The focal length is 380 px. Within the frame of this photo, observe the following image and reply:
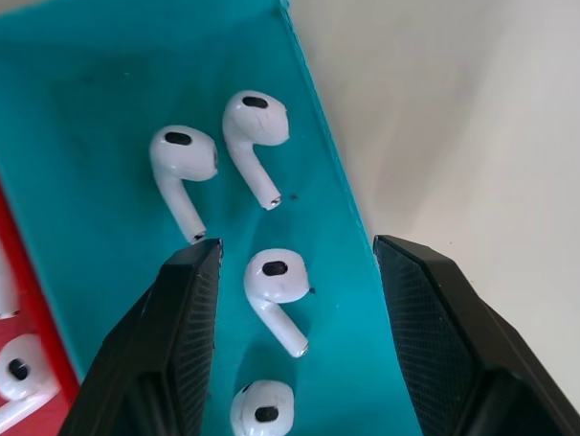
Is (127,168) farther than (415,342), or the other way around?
(127,168)

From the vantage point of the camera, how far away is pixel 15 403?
0.341ft

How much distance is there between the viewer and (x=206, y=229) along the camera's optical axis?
116 mm

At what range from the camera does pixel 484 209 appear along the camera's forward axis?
5.07 inches

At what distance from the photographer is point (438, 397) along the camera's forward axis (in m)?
0.069

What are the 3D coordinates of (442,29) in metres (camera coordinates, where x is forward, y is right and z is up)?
(0.125, 0.050, 0.062)

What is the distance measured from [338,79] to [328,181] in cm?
3.4

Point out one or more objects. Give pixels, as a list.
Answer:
- teal tray (76, 103)

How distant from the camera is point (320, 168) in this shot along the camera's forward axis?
0.119 meters

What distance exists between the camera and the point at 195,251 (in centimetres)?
9.8

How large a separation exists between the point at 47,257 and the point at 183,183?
41 mm

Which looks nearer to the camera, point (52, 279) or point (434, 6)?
point (52, 279)

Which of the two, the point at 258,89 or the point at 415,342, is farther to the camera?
the point at 258,89

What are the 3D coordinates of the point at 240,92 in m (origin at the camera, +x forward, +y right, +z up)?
(0.107, -0.014, 0.036)

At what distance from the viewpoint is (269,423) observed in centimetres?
10.6

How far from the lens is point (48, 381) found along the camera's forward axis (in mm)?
103

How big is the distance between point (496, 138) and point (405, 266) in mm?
72
